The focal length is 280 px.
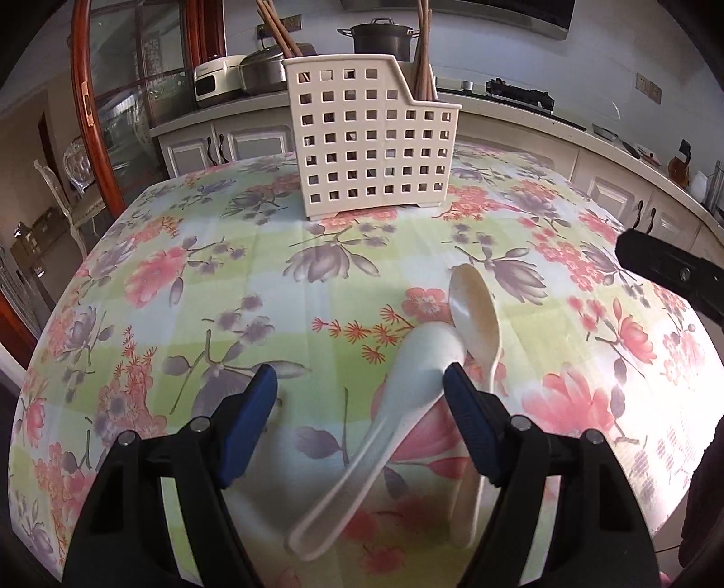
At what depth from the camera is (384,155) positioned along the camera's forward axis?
0.714ft

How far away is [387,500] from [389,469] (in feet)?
0.050

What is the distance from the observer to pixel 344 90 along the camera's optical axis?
0.555 ft

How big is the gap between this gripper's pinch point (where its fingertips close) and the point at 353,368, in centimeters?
1.7

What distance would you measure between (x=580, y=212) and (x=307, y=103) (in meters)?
0.373

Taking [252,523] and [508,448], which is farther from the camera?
[252,523]

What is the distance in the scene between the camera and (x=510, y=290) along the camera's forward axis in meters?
0.186

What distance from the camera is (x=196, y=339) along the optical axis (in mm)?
159

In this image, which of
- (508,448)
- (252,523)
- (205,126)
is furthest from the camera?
(205,126)

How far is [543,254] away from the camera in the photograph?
0.713ft

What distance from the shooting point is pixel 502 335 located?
0.519ft

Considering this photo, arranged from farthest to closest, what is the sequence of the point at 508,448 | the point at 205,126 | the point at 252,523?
1. the point at 205,126
2. the point at 252,523
3. the point at 508,448

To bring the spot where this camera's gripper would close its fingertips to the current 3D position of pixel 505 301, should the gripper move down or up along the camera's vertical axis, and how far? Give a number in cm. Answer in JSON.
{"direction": "up", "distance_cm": 3.2}

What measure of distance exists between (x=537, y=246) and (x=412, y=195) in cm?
13.2

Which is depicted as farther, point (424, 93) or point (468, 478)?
point (424, 93)

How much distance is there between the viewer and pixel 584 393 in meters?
0.124

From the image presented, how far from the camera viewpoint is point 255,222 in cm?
25.6

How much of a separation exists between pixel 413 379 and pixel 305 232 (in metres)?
0.163

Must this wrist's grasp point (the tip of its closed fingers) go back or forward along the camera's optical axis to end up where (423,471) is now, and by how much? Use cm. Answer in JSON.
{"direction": "back", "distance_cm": 2.3}

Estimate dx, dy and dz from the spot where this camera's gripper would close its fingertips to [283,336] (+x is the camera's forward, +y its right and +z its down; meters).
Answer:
(0.031, -0.046, -0.012)

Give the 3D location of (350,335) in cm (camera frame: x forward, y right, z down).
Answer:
(16.2, -0.6, 2.2)

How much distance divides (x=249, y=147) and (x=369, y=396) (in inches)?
36.60

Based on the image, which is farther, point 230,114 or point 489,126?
point 230,114

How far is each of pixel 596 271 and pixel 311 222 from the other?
11.33 inches

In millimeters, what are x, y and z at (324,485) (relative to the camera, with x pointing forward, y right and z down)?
(104, -16, 84)

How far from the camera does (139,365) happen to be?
0.143 metres

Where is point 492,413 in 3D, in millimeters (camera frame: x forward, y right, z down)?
(80, 44, 39)
